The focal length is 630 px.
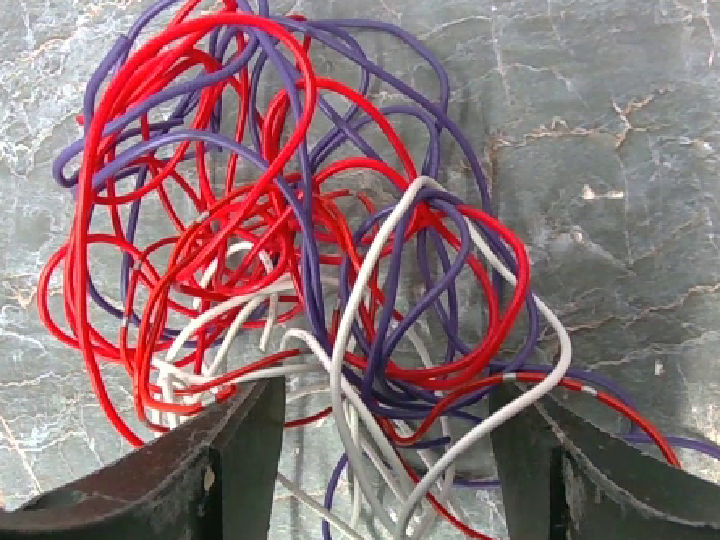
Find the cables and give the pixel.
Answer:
(283,254)

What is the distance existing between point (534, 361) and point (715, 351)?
0.04 m

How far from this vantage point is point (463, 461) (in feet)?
0.51

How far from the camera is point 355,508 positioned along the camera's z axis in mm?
162

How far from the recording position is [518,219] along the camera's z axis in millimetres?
150

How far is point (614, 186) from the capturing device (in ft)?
0.47

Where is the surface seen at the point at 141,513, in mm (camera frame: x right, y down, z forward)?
(-24, 27, 69)

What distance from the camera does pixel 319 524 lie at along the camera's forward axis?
0.550 ft

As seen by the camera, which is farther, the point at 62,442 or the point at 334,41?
the point at 62,442

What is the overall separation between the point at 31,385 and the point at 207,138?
11.6 cm

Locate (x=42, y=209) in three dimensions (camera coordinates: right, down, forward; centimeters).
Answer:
(-10.1, -1.9, 20.8)

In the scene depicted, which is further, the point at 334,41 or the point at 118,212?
the point at 118,212

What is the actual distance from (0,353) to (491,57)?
18.0cm

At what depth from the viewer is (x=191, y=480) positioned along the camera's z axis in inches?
3.29

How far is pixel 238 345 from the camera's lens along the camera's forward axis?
0.587 feet

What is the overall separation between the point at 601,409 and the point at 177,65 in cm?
12.8

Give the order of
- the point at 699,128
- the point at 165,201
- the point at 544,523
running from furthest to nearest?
the point at 165,201 > the point at 699,128 > the point at 544,523

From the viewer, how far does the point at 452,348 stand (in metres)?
0.16
